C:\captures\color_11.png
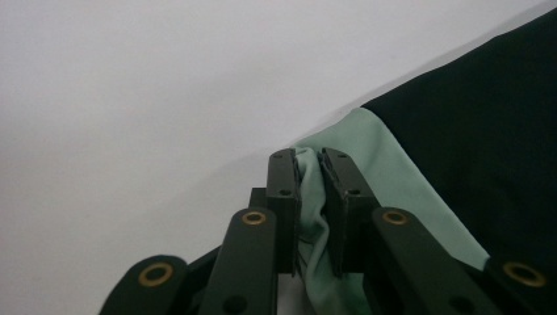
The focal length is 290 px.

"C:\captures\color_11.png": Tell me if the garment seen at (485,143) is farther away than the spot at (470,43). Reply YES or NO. NO
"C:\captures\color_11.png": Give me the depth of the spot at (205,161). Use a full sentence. The range from the camera to the spot at (205,161) is 117 mm.
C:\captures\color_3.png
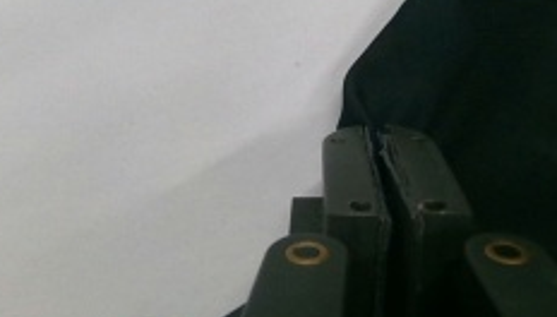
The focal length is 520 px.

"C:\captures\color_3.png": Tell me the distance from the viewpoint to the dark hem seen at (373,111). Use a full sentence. Relative to the camera, the dark hem seen at (373,111) sits at a depth of 100 mm.
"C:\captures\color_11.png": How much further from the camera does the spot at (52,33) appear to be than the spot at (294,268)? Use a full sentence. The camera's distance to the spot at (52,33) is greater than its distance to the spot at (294,268) by 66 mm.
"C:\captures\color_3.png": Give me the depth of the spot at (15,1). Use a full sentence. The depth of the spot at (15,1) is 132 mm.
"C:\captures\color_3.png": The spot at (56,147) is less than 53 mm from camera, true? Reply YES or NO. NO
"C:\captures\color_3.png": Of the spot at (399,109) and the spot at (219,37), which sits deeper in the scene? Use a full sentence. Between the spot at (399,109) and the spot at (219,37), the more distant from the lens is the spot at (219,37).
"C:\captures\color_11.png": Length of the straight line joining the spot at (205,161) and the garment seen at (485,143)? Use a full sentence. Between the spot at (205,161) and the garment seen at (485,143), the distance is 121 mm.
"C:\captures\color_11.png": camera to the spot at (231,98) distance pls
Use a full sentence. The distance between the lens and the spot at (231,98) is 135 mm.
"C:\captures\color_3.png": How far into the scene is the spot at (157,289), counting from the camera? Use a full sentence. The spot at (157,289) has a depth from the camera of 108 mm.
